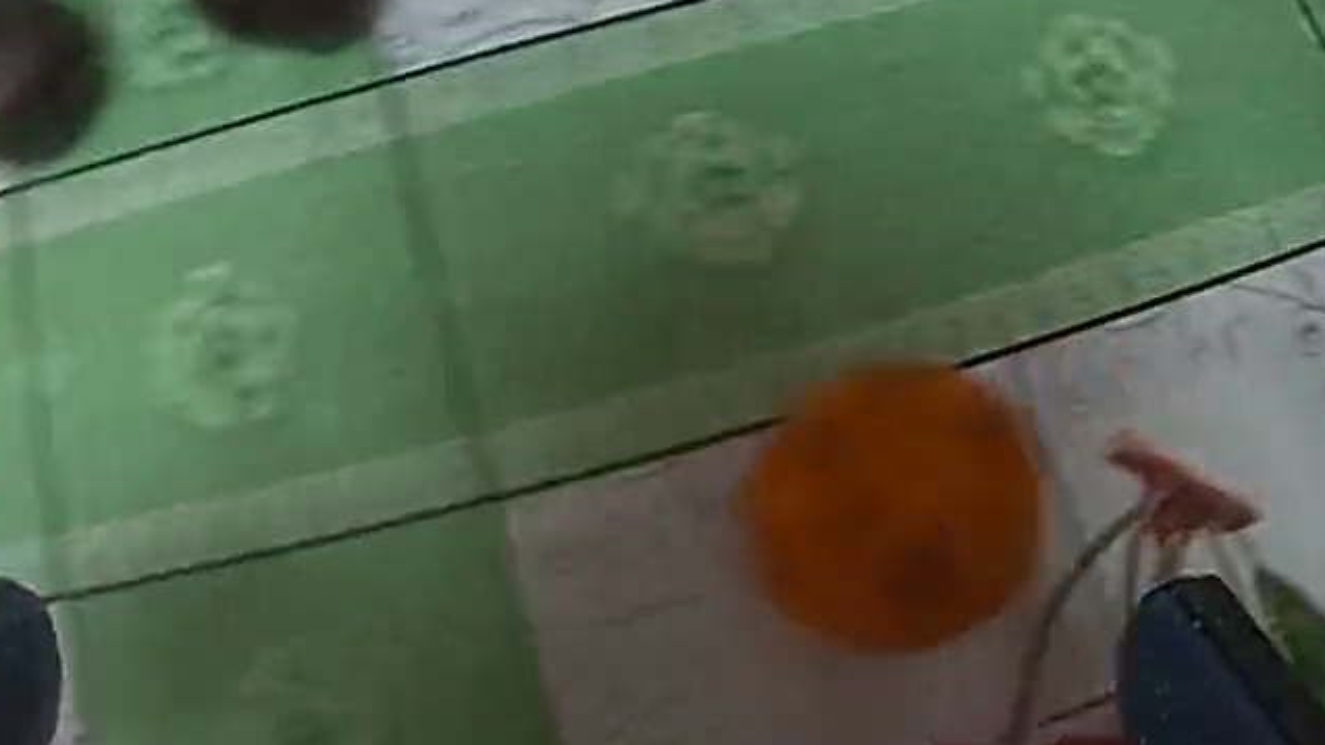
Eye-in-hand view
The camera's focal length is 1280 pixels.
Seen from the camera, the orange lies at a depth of 12.2 cm.
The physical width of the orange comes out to 3.4 cm.
